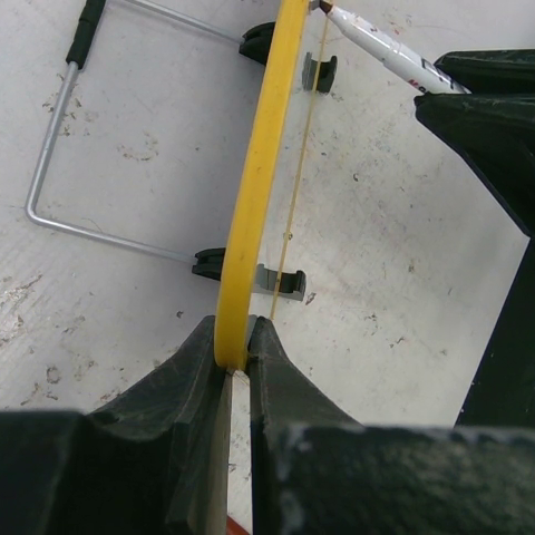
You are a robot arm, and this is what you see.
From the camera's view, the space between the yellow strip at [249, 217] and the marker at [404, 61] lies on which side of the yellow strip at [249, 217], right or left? right
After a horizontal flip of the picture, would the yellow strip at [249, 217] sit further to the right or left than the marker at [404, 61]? right
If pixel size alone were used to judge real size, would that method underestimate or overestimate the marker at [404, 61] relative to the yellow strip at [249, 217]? underestimate
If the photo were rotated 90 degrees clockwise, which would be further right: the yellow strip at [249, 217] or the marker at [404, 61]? the marker
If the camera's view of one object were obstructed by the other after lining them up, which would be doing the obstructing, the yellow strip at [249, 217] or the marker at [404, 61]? the yellow strip
